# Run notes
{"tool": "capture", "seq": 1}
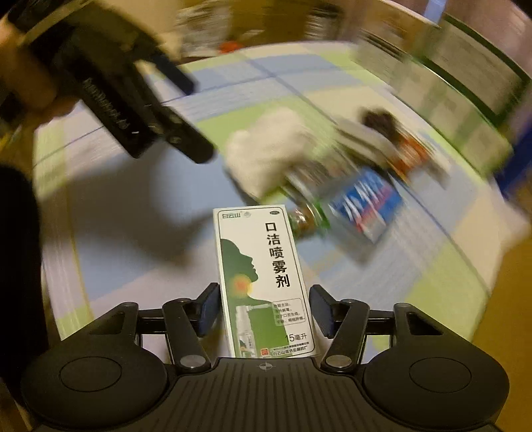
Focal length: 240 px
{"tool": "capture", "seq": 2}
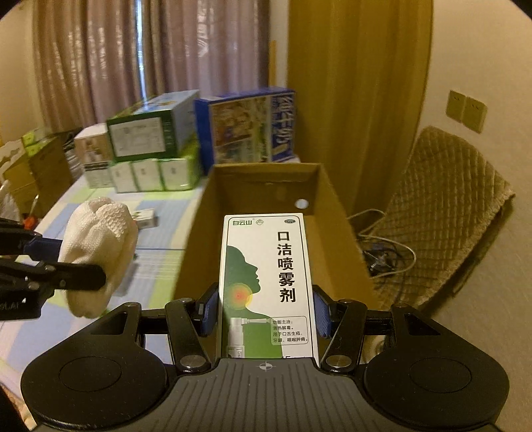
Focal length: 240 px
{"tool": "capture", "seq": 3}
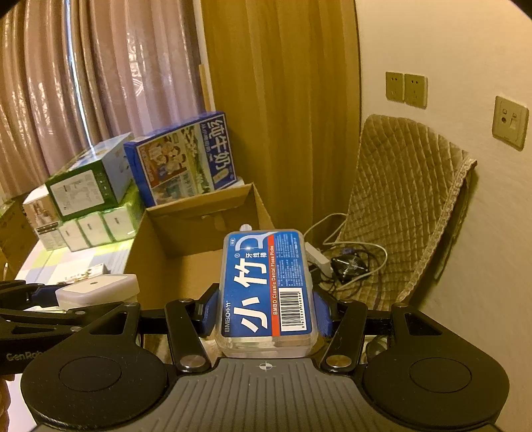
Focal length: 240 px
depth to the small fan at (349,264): 33 inches
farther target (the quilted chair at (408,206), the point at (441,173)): the quilted chair at (408,206)
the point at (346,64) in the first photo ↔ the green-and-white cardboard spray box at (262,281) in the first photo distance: 21 inches
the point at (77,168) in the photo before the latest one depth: 52 inches
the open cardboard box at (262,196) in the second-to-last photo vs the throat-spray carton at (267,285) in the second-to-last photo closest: the throat-spray carton
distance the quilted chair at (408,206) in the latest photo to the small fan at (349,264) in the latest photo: 13 inches
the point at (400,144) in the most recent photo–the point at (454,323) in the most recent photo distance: 21 inches
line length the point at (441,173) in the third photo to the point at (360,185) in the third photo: 14 inches
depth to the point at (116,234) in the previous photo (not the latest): 6 inches
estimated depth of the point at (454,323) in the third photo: 21 inches
